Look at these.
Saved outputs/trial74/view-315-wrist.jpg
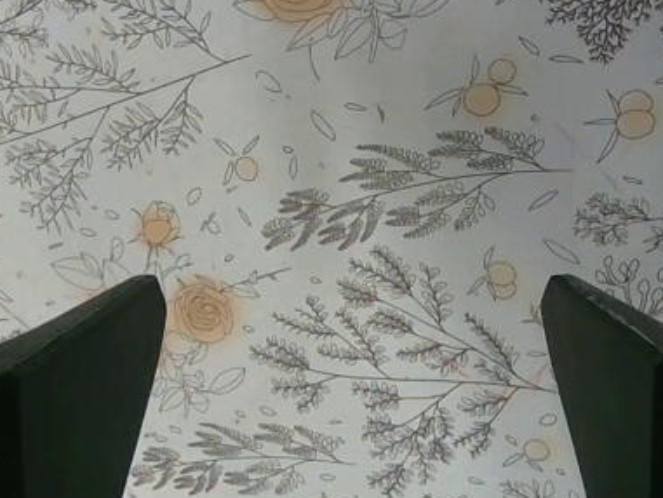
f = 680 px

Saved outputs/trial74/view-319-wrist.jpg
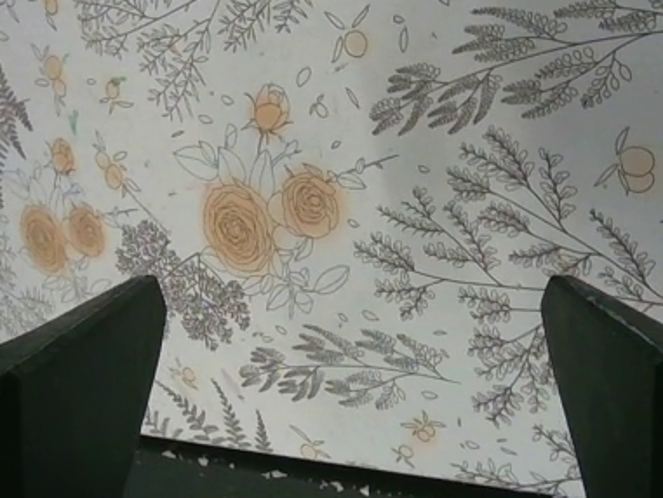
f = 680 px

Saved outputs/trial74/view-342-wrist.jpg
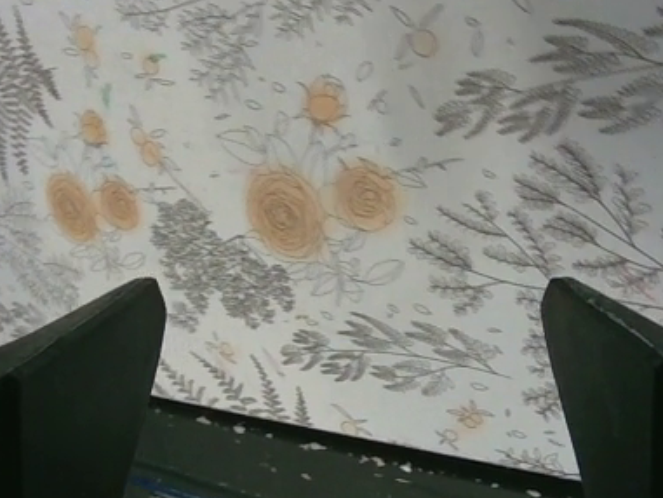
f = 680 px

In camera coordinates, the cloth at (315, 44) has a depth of 24 cm.
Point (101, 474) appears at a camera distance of 12 cm.
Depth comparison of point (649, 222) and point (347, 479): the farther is point (347, 479).
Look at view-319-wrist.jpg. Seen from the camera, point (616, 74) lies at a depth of 19 cm.
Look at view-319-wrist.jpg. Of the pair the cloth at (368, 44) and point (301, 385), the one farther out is point (301, 385).
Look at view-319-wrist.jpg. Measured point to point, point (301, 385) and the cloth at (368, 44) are 15 cm apart.
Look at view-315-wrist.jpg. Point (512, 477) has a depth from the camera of 26 cm.
